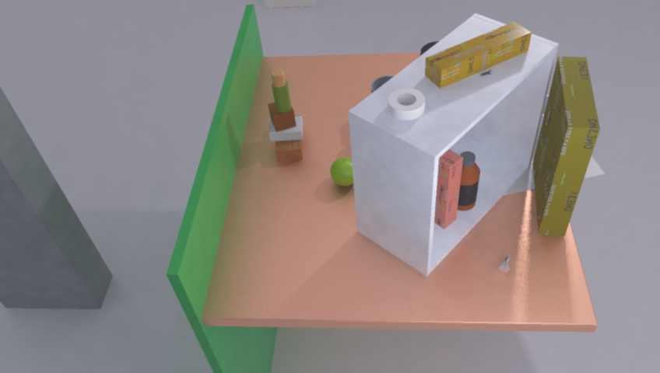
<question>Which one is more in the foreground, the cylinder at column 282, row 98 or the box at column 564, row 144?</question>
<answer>the box</answer>
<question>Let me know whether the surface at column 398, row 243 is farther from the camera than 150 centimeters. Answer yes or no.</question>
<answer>no</answer>
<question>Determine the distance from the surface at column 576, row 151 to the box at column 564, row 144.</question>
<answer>2.5 centimeters</answer>
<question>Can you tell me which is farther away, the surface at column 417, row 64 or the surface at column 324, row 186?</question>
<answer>the surface at column 324, row 186</answer>
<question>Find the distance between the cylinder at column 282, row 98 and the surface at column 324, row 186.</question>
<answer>21.4 centimeters</answer>
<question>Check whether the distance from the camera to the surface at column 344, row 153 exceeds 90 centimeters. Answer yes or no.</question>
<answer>yes</answer>
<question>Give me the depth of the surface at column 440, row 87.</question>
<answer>103.0 centimeters</answer>
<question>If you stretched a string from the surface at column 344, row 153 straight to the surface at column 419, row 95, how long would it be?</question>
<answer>43.1 centimeters</answer>
